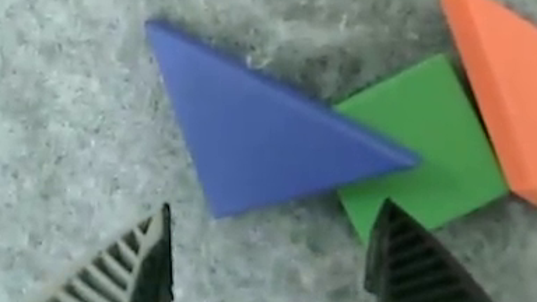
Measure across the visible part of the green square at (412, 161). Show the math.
Real size ~ 3.5 cm
Edge pixels: (376, 83), (441, 225)
Size in the image = sqrt((441 - 376)**2 + (225 - 83)**2) = 156 px
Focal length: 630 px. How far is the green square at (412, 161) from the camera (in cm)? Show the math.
Distance from the camera = focal length * real size / size in the image = 630 * 3.5 / 156 = 14.1 cm
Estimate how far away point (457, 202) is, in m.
0.142
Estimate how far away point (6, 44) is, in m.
0.154
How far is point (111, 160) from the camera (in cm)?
15.5
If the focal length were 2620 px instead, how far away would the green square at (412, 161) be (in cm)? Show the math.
Distance from the camera = focal length * real size / size in the image = 2620 * 3.5 / 156 = 58.8 cm
